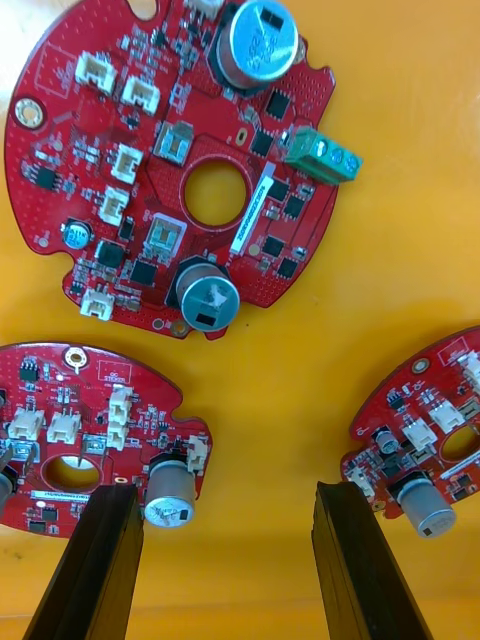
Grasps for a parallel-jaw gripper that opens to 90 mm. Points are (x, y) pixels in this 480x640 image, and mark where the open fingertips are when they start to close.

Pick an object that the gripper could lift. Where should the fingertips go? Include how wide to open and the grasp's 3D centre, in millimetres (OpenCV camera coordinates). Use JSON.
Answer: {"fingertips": [[147, 325], [259, 258]], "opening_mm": 39, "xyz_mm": [-8, -5, 116]}

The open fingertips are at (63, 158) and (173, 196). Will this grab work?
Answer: Yes

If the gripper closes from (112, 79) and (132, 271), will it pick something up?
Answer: No

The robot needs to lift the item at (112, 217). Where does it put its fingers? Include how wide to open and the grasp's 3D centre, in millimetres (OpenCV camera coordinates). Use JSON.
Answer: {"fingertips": [[62, 161], [172, 204]], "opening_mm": 29, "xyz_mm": [-29, -33, 102]}

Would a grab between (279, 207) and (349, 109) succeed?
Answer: Yes

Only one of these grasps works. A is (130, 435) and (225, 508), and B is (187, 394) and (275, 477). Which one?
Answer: A

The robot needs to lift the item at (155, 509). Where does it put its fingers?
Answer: [[142, 444], [220, 496]]

